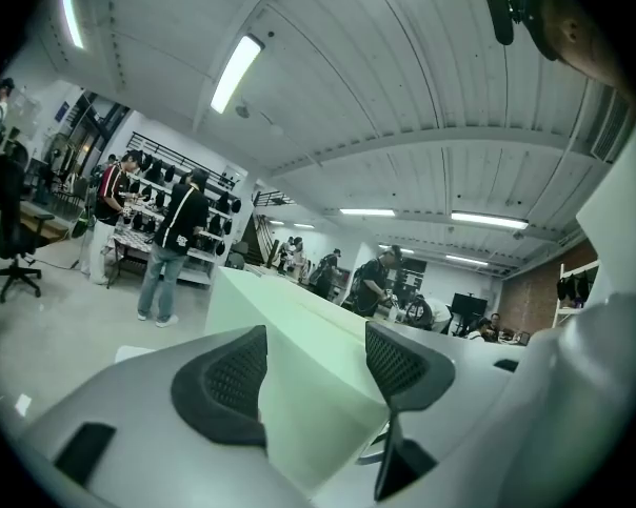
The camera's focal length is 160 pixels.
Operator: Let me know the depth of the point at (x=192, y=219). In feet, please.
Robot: Somewhere near 4.1 ft.
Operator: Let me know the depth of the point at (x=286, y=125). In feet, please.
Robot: Somewhere near 6.4 ft.
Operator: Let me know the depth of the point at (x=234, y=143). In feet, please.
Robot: Somewhere near 8.7 ft.
